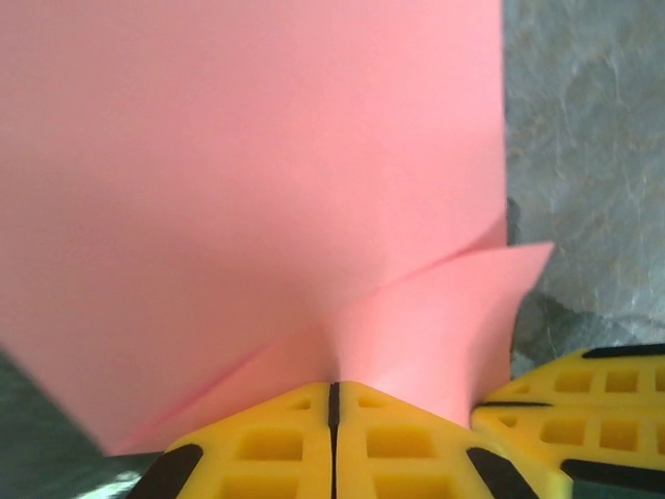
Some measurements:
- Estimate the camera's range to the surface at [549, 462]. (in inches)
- The camera is 3.9 inches from the surface at [549, 462].
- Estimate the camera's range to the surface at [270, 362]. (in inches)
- The camera is 3.3 inches from the surface at [270, 362].
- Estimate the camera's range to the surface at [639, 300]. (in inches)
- The camera is 6.7 inches from the surface at [639, 300].
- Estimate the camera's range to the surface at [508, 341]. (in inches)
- The camera is 5.0 inches from the surface at [508, 341].
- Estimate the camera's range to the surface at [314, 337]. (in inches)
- The camera is 3.4 inches from the surface at [314, 337].
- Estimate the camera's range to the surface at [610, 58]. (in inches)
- The camera is 4.1 inches from the surface at [610, 58].
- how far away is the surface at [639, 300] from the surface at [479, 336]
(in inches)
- Roughly 4.1 inches.
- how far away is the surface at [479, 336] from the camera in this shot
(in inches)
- 4.6 inches or so.
